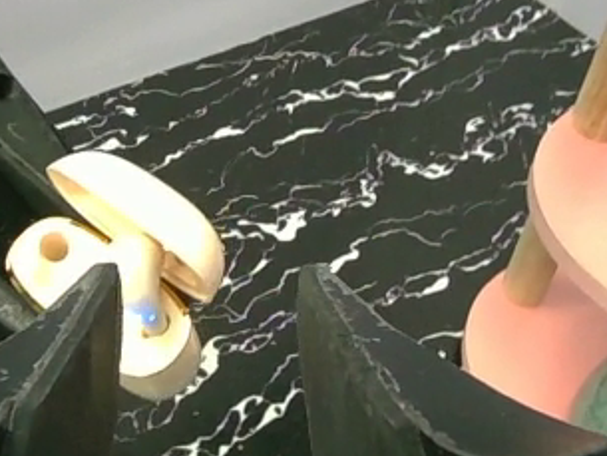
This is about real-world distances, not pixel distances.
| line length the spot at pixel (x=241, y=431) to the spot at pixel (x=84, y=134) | 331 millimetres. |
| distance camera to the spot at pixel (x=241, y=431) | 546 millimetres. |
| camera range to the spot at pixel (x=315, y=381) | 121 millimetres. |
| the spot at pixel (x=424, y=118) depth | 758 millimetres. |
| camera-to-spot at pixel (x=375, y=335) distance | 107 millimetres. |
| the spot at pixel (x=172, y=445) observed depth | 536 millimetres. |
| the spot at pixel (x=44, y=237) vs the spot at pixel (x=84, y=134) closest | The spot at pixel (x=44, y=237). |
